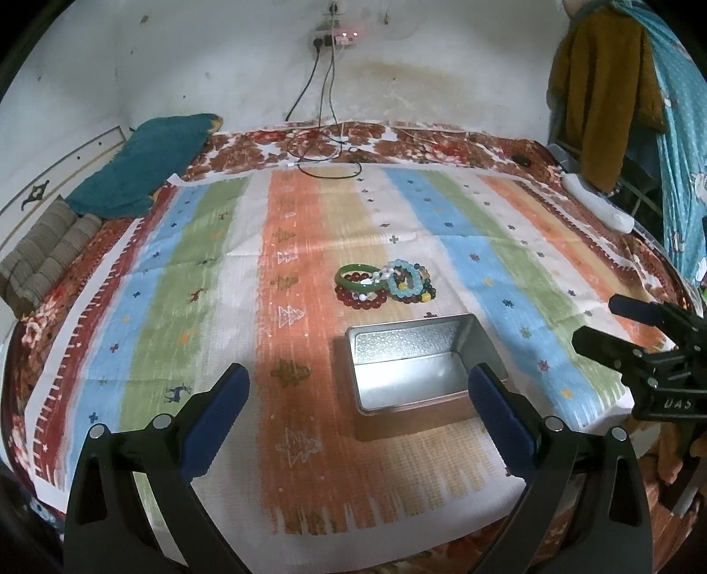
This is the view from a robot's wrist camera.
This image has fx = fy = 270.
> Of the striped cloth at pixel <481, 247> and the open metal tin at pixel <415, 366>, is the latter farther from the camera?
Nope
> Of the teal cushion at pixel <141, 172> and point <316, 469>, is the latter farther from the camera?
Nope
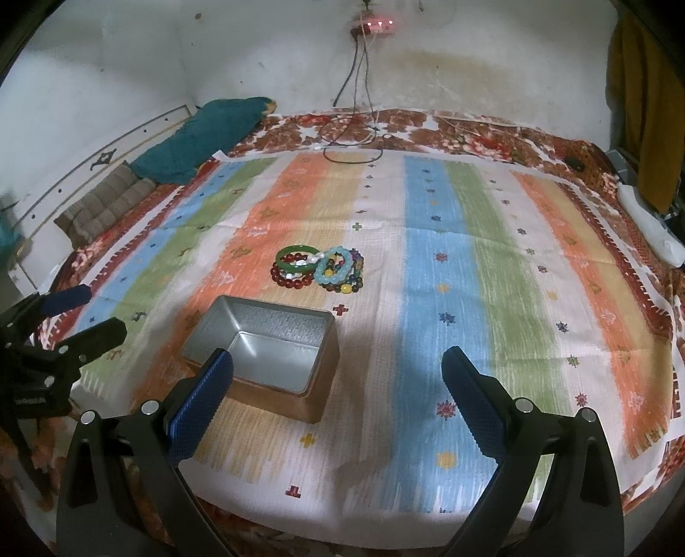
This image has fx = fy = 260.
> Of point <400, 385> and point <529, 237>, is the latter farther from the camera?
Yep
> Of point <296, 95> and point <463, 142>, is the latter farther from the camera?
Nope
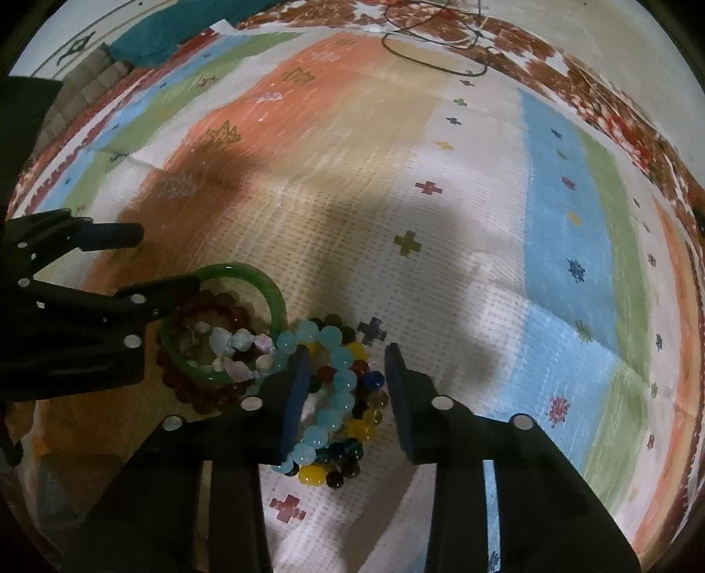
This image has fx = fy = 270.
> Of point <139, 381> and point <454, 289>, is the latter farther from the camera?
Yep
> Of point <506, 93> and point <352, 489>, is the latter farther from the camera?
Nope
